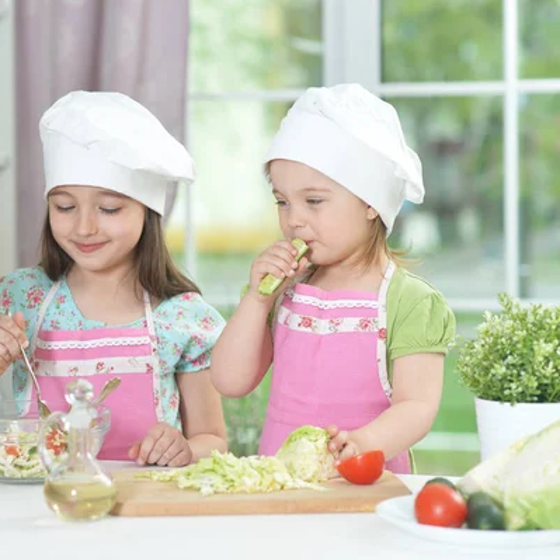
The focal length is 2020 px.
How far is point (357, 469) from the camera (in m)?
2.646
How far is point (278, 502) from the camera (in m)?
2.572
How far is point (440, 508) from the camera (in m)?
2.422
